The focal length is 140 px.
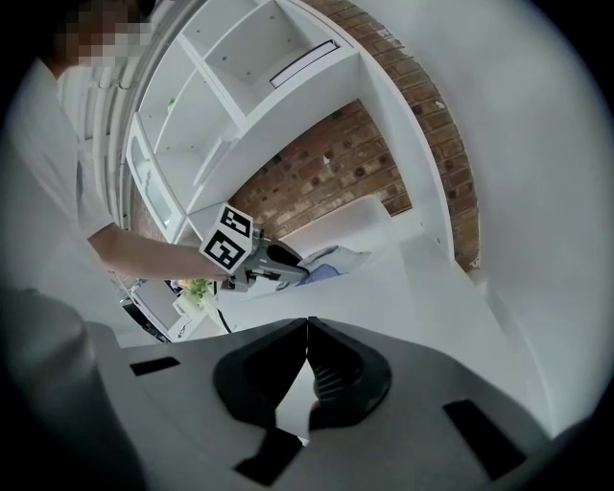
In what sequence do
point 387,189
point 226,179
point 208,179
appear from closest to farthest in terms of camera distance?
point 208,179
point 226,179
point 387,189

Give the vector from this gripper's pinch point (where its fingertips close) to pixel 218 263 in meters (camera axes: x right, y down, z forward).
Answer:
(-0.134, -0.029, 0.099)

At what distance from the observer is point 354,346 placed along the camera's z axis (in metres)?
0.065

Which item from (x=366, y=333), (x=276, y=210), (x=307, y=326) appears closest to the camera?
(x=366, y=333)

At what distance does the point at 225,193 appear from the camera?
551 mm

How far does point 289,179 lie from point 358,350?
64.8cm

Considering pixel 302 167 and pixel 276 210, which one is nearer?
pixel 302 167

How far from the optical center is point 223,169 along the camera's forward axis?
0.357 meters

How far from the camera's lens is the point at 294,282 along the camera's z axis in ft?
0.920

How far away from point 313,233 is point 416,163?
0.318 m

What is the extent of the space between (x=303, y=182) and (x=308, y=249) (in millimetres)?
325

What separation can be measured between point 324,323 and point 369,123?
0.627m

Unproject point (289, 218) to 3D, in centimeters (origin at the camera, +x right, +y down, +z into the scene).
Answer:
(-9.2, -14.5, 69.2)

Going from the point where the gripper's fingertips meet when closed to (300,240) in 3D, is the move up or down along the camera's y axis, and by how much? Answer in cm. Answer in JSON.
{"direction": "up", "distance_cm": 7.5}

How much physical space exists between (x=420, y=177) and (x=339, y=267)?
0.309 m

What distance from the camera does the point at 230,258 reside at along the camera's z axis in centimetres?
20.2

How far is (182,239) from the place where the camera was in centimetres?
59.7

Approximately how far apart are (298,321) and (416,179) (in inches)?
17.32

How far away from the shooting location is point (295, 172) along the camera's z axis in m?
0.573

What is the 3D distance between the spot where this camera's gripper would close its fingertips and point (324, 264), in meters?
0.159

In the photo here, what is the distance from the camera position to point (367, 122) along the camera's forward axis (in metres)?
0.404

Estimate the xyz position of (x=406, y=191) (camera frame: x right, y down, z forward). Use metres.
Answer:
(0.386, -0.223, 0.486)

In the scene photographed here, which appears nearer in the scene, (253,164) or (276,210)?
(253,164)

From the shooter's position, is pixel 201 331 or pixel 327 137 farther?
pixel 201 331

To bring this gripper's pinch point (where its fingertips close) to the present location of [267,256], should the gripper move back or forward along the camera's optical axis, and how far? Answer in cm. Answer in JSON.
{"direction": "forward", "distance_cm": 14.8}

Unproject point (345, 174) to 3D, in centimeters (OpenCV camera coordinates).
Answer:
(14.8, -29.1, 52.4)

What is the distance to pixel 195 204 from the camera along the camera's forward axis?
0.433 metres
